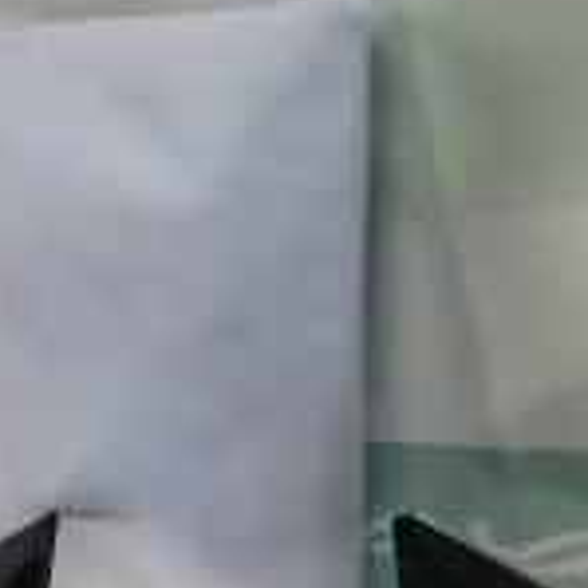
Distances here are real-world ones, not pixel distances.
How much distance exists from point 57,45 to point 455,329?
0.326ft

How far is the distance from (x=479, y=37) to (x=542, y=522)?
7.9 centimetres

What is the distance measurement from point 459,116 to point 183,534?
3.96 inches

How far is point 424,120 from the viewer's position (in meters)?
0.150

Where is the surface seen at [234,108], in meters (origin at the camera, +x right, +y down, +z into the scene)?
(-0.011, -0.034, 0.168)

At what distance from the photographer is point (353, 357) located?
0.169 m

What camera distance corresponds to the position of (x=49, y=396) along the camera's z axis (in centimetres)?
19.4

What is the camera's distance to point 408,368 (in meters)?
0.163

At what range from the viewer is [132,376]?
0.607ft

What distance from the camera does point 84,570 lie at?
196mm

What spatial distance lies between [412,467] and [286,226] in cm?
5.0

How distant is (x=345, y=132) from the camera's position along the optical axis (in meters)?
0.159

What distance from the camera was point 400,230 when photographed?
15.8cm

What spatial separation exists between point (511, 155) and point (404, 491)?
0.214 feet

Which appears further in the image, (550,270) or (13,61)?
(13,61)

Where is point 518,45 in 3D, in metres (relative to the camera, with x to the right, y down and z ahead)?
(0.032, -0.036, 0.138)

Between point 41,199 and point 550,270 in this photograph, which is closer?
point 550,270

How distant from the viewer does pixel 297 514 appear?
0.585 ft

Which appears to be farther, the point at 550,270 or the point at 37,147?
the point at 37,147

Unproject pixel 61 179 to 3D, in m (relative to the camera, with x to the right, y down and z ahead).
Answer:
(-0.048, -0.024, 0.185)

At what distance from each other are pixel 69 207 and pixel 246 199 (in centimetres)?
4.0
